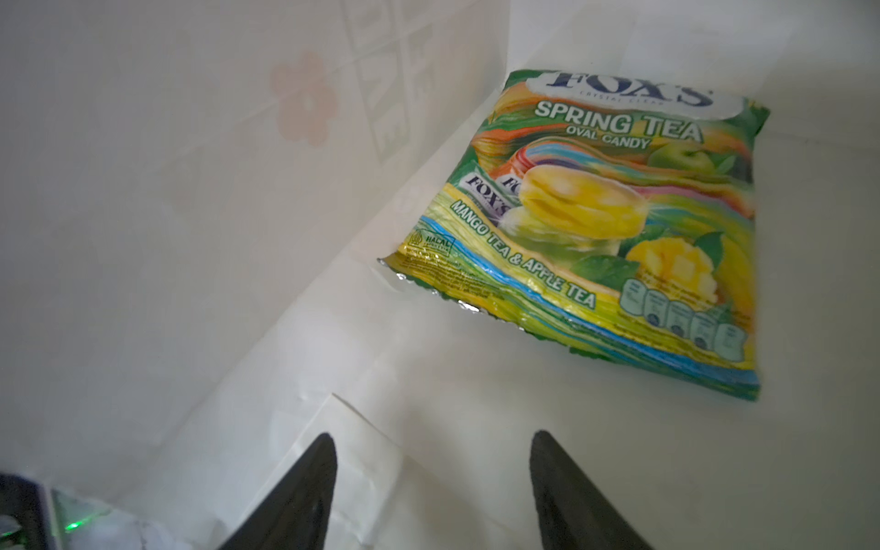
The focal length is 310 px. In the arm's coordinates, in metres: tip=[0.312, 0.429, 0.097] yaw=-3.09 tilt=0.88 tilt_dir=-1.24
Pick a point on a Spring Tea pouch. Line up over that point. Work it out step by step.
Spring Tea pouch: pixel (585, 230)
Where the gripper would land: (453, 441)
Error right in the picture ≈ 0.057 m
Error up in the picture ≈ 0.075 m
Picture right, in the arm's axes = (cos(yaw), sin(yaw)) = (cos(-3.09), sin(-3.09)) = (-0.999, -0.052)
Picture up, in the arm's axes = (-sin(yaw), cos(yaw)) = (0.052, -0.999)
Move = error right × picture right + error up × picture up = 0.057 × (-0.999, -0.052) + 0.075 × (0.052, -0.999) = (-0.053, -0.078) m
Goal = tip + move = (0.312, 0.429) + (-0.053, -0.078) = (0.259, 0.351) m
Length of the move = √((-0.053)² + (-0.078)²) = 0.094 m
Lined up before the move (within 0.02 m)? 0.094 ≥ 0.02, so no
